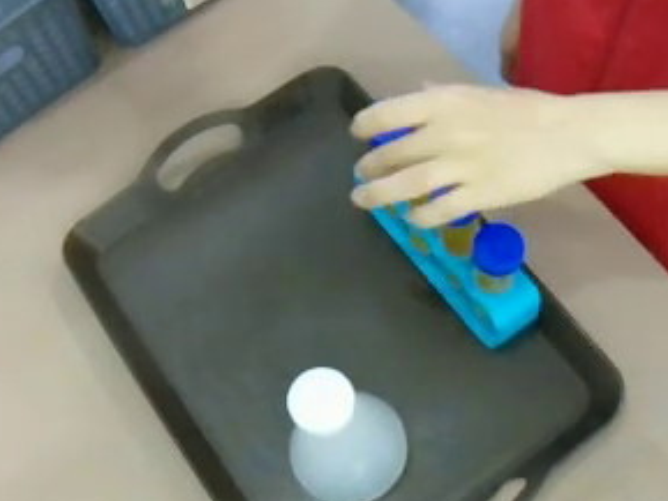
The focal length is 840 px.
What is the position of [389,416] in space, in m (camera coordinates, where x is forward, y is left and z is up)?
(0.566, -0.038, -0.113)

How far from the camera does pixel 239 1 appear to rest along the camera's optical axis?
2.675ft

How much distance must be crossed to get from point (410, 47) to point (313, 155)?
0.144m

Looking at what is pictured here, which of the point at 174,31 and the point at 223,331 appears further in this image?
the point at 174,31

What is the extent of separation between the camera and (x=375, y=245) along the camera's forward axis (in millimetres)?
665

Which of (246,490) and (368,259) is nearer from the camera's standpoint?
(246,490)

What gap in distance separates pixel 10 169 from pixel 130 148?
12.5 centimetres

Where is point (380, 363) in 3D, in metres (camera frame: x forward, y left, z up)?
(0.620, -0.034, -0.084)

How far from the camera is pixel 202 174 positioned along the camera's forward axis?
720mm

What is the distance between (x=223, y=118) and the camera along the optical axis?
28.00 inches

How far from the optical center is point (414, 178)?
52.2 cm

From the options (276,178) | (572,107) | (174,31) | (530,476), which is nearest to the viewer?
(572,107)

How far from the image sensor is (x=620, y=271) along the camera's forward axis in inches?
24.81

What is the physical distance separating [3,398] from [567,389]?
17.82 inches

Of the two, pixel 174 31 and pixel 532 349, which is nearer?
pixel 532 349

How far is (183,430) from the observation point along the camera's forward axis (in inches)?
23.83

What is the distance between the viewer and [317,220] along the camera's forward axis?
0.684 meters

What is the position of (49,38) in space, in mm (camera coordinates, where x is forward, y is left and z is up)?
(724, 259, 197)

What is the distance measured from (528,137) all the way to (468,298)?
13.7 cm

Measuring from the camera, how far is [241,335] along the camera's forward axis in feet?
2.121

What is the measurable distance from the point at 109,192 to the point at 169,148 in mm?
76

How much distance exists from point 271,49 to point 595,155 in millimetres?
373

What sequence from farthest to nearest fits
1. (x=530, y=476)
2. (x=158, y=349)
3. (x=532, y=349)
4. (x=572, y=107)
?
(x=158, y=349) → (x=532, y=349) → (x=530, y=476) → (x=572, y=107)
